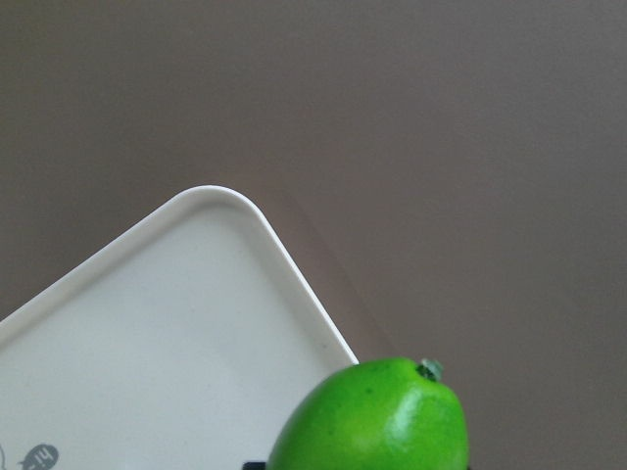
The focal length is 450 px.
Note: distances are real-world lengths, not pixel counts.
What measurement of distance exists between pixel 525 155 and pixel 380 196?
0.073 m

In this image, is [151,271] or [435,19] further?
[151,271]

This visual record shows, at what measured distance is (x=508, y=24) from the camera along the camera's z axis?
22.1cm

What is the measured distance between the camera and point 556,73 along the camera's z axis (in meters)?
0.219

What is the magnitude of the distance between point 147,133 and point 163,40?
0.051 meters

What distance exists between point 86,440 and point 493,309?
0.240 m

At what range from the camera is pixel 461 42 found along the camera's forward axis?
225 millimetres

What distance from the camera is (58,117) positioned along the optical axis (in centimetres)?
25.8

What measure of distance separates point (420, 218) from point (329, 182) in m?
0.051

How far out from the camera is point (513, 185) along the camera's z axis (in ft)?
0.738

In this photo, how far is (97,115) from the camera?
0.255 metres

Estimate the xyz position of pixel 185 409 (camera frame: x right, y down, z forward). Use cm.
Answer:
(-7.2, 9.9, 25.3)

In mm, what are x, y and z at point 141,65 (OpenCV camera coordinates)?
(-95, -93, 250)

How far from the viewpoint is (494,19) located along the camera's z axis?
222 mm

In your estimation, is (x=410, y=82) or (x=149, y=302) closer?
(x=410, y=82)

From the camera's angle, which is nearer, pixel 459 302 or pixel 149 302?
pixel 459 302

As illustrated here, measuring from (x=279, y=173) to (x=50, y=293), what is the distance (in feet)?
0.468

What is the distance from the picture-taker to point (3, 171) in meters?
0.265

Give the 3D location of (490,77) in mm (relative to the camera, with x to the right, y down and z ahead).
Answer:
(87, -77, 224)

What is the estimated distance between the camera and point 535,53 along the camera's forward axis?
0.220 m

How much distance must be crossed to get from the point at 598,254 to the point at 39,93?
0.312m
